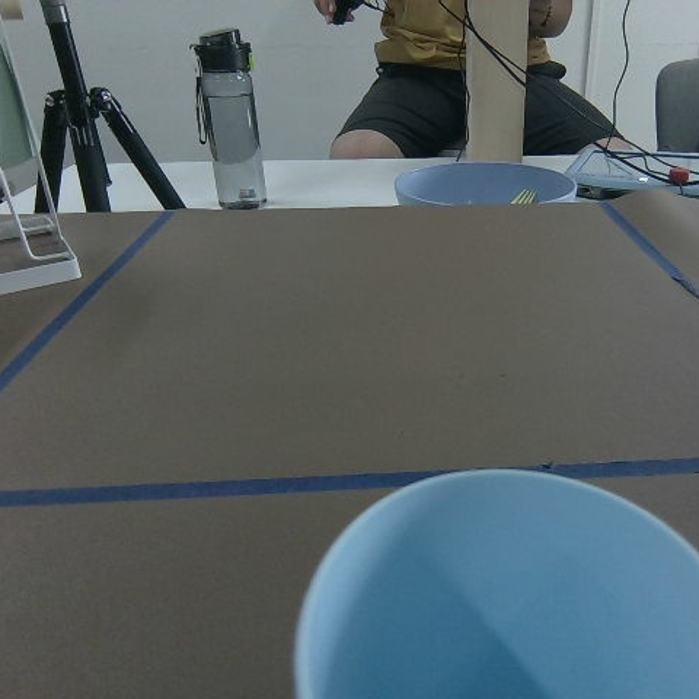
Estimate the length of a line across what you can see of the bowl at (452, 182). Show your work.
Real size ~ 19.8 cm
Opposite edges: (395, 183), (575, 183)
Apparent size = 575 - 395 = 180 px
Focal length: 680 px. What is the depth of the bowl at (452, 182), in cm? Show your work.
Distance = focal length * real size / apparent size = 680 * 19.8 / 180 = 74.8 cm
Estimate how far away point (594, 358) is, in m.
0.375
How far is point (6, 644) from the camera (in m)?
0.212
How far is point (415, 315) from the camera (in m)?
0.424
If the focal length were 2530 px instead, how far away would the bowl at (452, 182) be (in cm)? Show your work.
Distance = focal length * real size / apparent size = 2530 * 19.8 / 180 = 278.3 cm
